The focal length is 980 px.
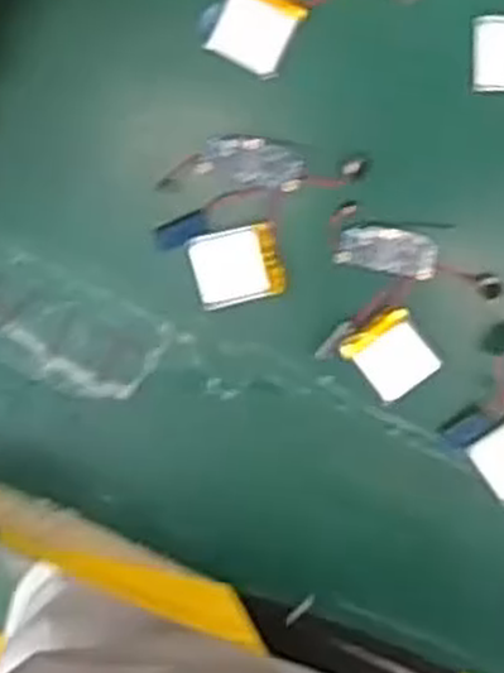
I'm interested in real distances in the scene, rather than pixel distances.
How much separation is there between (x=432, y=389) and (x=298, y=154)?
82 millimetres

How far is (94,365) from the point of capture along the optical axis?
30.5 cm

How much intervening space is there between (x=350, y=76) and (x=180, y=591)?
16.5 centimetres

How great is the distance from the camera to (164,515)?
1.014 feet

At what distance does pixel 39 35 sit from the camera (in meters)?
0.281

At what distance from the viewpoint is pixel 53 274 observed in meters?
0.302

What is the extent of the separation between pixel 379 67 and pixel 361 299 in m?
0.069

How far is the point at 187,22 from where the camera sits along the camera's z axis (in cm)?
28.1

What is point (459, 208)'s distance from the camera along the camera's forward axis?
28.8 cm

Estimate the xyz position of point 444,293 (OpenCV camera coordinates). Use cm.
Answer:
(5.8, -1.3, 29.2)

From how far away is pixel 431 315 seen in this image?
293 mm

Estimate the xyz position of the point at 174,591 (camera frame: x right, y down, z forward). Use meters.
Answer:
(-0.022, 0.078, 0.313)

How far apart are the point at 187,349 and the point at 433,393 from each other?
0.249 ft

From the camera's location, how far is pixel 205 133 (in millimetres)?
284

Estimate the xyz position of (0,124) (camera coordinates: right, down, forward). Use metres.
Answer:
(-0.071, -0.061, 0.291)

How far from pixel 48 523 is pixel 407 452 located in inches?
4.36

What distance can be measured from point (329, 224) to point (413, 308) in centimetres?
3.6

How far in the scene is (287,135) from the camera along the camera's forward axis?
286mm
